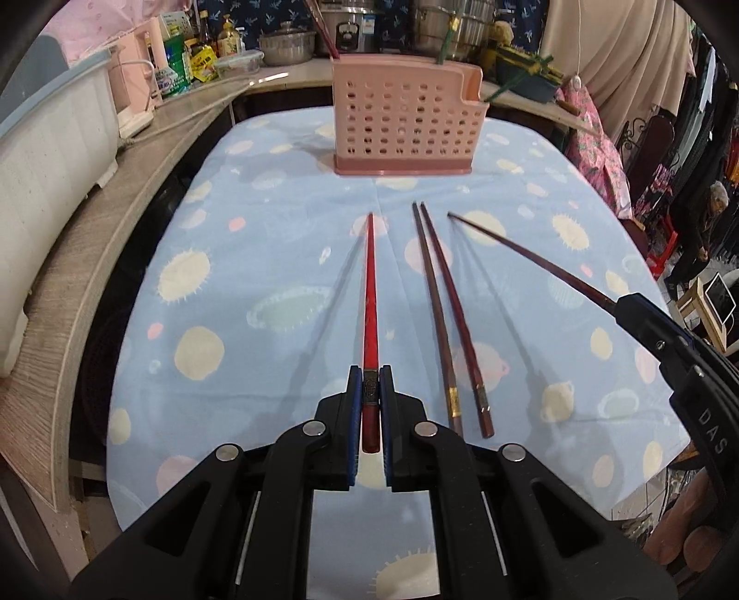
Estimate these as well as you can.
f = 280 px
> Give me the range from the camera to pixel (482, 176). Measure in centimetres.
34 cm
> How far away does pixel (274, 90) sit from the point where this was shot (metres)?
0.50 m
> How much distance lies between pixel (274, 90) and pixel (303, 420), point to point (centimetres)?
68 cm
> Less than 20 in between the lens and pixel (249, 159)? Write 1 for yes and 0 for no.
1
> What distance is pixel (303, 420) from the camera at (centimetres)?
18 cm
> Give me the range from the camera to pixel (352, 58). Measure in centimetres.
24 cm
